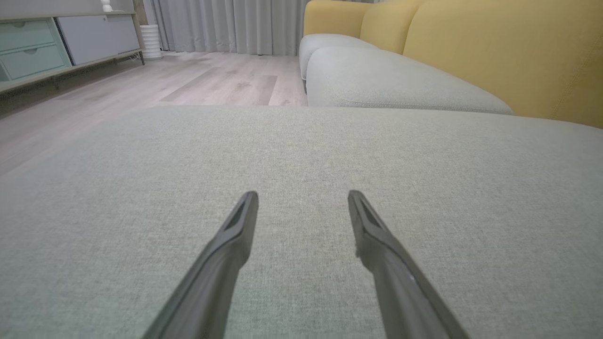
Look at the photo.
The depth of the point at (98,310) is 5 inches.
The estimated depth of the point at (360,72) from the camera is 31 inches.
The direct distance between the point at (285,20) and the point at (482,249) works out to 148 inches.
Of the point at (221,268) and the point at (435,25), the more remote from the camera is the point at (435,25).
